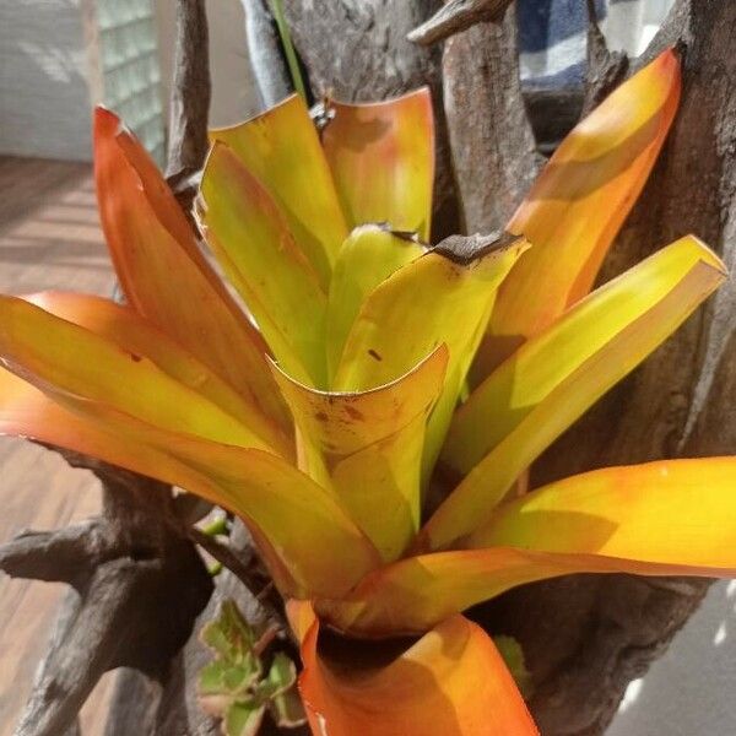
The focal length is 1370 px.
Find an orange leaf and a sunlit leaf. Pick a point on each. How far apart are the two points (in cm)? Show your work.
Orange leaf: at (166, 258), depth ≈ 87.8 cm
Sunlit leaf: at (582, 205), depth ≈ 88.7 cm
Offset in the image plane ≈ 27.1 cm
Depth offset = 88.7 - 87.8 = 0.9 cm
Straight-line distance = √(offset in the image plane² + depth offset²) = √(27.1² + 0.9²) = 27.1 cm
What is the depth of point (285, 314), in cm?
85.2
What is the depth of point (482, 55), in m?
0.962
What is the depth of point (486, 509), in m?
0.851
